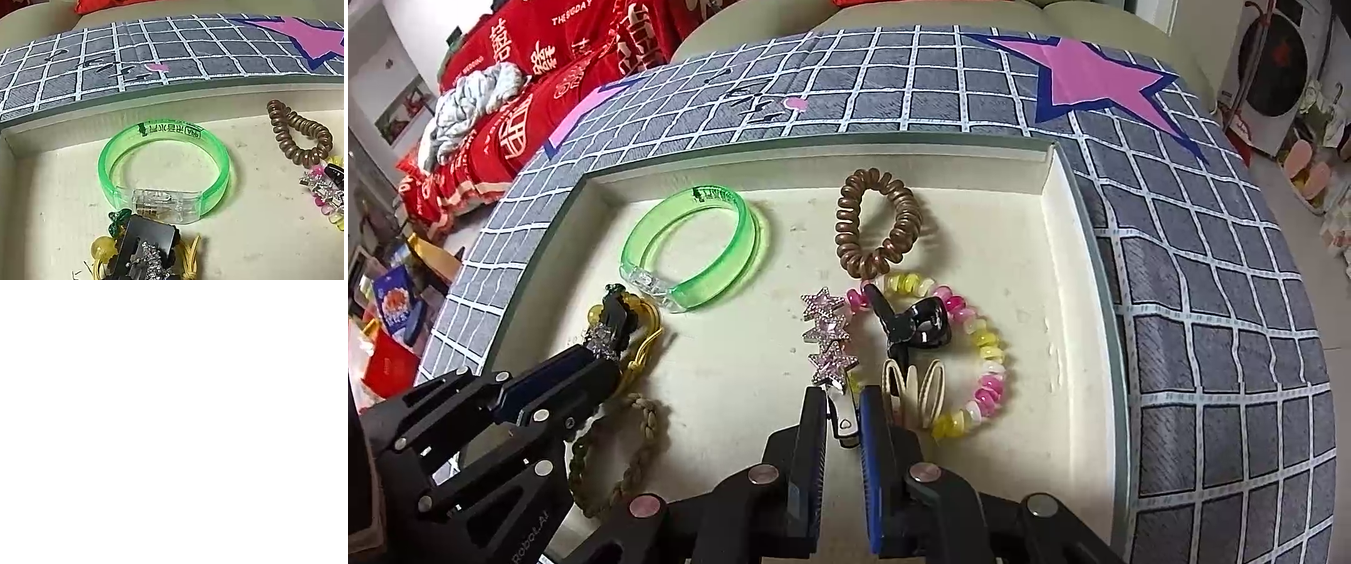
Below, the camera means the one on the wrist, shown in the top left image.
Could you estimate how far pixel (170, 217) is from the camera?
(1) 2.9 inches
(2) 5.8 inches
2
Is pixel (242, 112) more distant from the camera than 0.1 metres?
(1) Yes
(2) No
1
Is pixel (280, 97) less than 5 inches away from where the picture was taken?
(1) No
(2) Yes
1
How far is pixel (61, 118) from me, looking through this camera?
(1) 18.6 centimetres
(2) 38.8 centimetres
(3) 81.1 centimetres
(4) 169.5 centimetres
1
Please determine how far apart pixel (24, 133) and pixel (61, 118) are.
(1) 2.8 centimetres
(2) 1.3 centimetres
1
